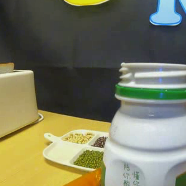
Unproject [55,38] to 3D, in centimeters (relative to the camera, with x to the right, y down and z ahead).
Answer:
(-16.2, -24.3, 74.9)

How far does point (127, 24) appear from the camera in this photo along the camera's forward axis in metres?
0.63

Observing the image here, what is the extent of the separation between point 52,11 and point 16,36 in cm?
22.4

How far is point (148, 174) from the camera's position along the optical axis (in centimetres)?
7.7

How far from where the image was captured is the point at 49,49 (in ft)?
2.52

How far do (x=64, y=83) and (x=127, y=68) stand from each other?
0.69 meters

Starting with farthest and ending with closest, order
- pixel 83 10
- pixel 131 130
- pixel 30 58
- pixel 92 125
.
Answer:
pixel 30 58, pixel 83 10, pixel 92 125, pixel 131 130

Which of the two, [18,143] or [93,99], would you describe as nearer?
[18,143]

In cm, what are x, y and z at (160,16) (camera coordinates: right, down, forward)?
(20.9, -29.7, 58.0)

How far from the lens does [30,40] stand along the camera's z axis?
0.80 meters

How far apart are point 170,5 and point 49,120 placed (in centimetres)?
59.0

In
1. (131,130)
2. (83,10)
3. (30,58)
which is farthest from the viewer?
(30,58)

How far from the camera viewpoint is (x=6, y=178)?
0.28 metres

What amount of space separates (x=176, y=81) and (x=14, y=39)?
0.91 meters

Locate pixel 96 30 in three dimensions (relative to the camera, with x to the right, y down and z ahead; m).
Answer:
(0.001, -0.255, 0.677)

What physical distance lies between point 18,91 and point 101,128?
25.5cm

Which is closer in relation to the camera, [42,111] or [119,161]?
[119,161]

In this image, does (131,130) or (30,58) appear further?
(30,58)

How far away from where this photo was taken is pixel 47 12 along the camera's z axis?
2.449 ft

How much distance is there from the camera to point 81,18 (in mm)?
691

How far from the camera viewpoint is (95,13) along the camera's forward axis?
0.67m

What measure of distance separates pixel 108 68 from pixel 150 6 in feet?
0.94

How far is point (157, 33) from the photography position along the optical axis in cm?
59.4
